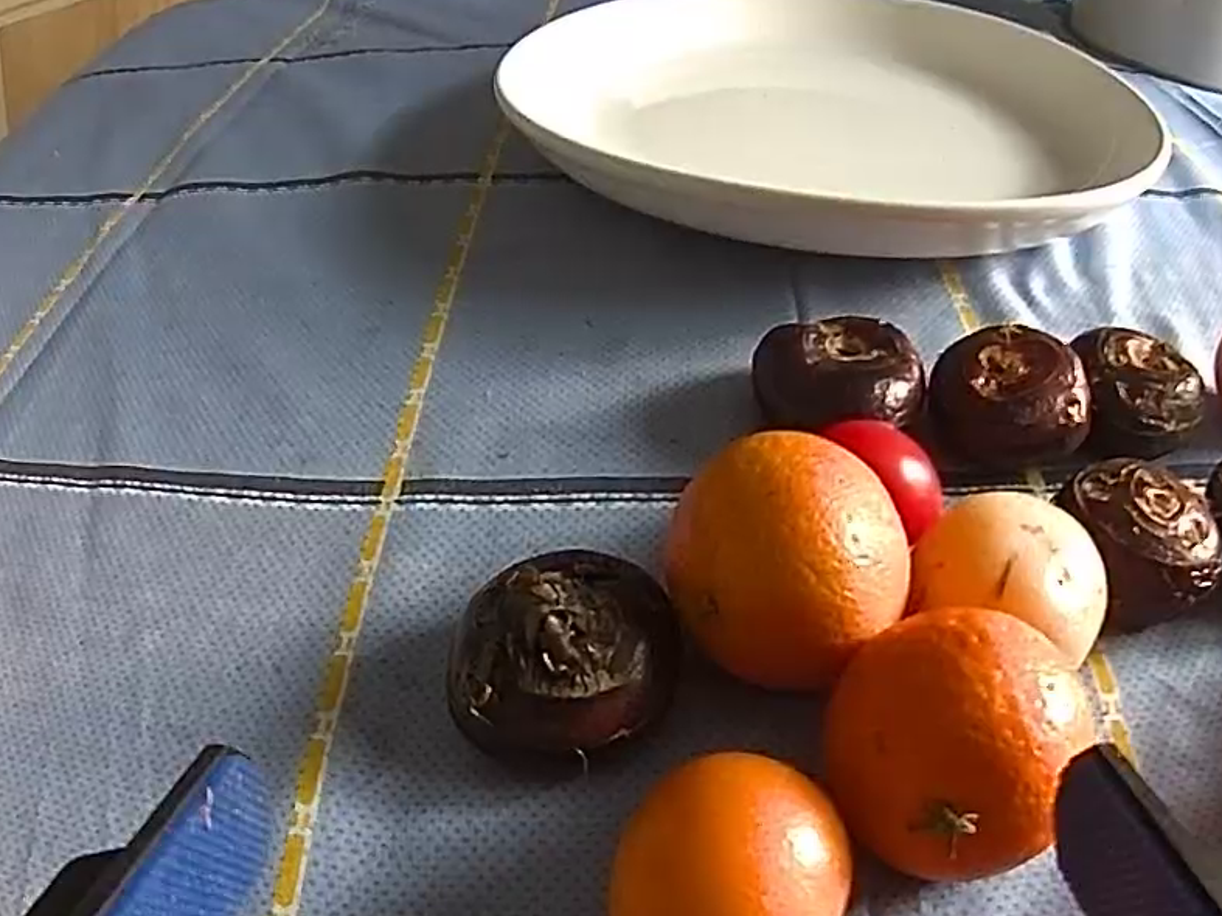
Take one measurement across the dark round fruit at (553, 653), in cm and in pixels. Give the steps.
True size ≈ 4.1 cm
Endpoints: (451, 653), (679, 653)
Size in pixels = 679 - 451 = 228 px
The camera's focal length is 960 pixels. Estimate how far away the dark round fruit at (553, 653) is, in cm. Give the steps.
Distance = focal length · true size / size in pixels = 960 · 4.1 / 228 = 17.3 cm
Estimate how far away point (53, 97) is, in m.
0.452
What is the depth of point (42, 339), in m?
0.278
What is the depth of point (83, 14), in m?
1.012
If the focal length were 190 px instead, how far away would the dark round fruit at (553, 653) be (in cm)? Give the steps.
Distance = focal length · true size / size in pixels = 190 · 4.1 / 228 = 3.4 cm
